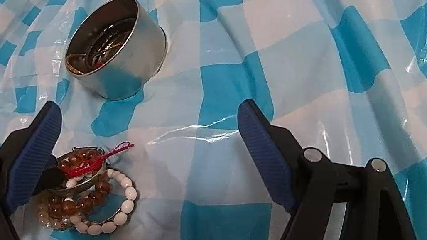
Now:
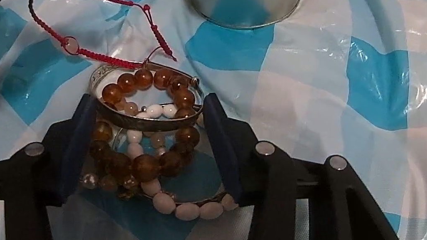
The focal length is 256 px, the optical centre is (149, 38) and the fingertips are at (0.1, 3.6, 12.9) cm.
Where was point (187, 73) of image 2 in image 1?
[94, 145]
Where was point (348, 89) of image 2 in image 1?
[199, 114]
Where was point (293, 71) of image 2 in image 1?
[148, 121]
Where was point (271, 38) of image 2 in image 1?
[141, 98]
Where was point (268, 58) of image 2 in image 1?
[133, 118]
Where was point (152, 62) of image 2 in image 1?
[76, 148]
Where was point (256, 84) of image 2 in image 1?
[127, 139]
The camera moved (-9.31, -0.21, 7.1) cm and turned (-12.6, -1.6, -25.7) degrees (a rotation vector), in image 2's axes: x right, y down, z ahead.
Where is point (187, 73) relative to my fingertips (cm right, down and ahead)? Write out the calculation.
Same point in image 1: (94, 145)
Lens distortion: too large to triangulate
Depth by eye ≈ 15.6 cm
Right of the camera = (x - centre x) × depth / focal length = (187 - 149) × 15.6 / 256 = 2.3 cm
Down from the camera = (y - centre y) × depth / focal length = (73 - 38) × 15.6 / 256 = 2.1 cm
From the fingertips = (right, down, depth) - fingertips = (2.3, 2.1, 15.6) - (0.1, 3.6, 12.9) = (2.2, -1.5, 2.7) cm
Between the fingers? no
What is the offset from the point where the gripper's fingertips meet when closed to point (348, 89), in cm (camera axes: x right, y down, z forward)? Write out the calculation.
Same point in image 1: (199, 114)
Lens distortion: too large to triangulate
Depth by eye ≈ 11.5 cm
Right of the camera ≈ 11.7 cm
Down from the camera ≈ 3.0 cm
From the fingertips = (right, down, depth) - fingertips = (11.7, 3.0, 11.5) - (0.1, 3.6, 12.9) = (11.6, -0.6, -1.4) cm
Between the fingers? no
